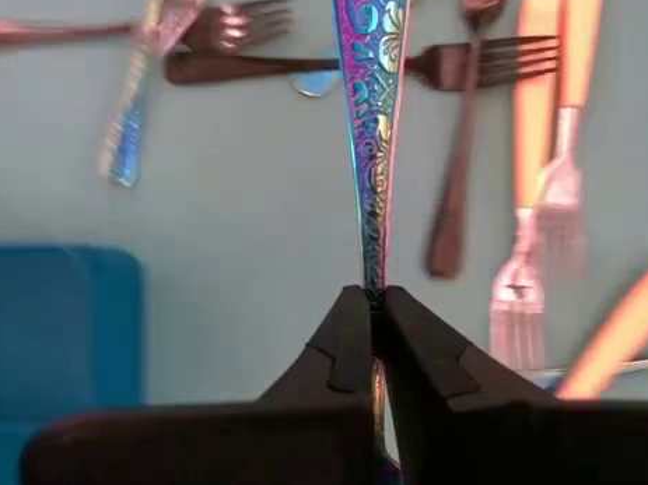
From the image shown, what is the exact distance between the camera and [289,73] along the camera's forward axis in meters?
0.252

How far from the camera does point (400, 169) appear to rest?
0.250 m

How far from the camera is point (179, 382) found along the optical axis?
0.269 m

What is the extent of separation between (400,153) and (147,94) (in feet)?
0.493

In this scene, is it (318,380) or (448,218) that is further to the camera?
(448,218)

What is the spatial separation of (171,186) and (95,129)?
57mm

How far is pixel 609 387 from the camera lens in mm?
244

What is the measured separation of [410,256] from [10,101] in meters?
0.255

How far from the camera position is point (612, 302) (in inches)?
9.49

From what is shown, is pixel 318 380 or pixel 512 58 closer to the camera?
pixel 318 380

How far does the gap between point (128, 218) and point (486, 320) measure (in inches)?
8.46

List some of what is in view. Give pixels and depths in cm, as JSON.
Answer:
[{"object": "iridescent utensil", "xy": [370, 143], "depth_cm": 9.8}]

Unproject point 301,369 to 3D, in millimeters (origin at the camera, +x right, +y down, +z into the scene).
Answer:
(-3, 19, 67)

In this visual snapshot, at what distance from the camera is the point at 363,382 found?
6.3 centimetres

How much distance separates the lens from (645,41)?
23.2cm

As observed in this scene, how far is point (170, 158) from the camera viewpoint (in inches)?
10.36

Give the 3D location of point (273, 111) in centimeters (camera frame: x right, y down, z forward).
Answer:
(-2.9, -7.5, 25.5)
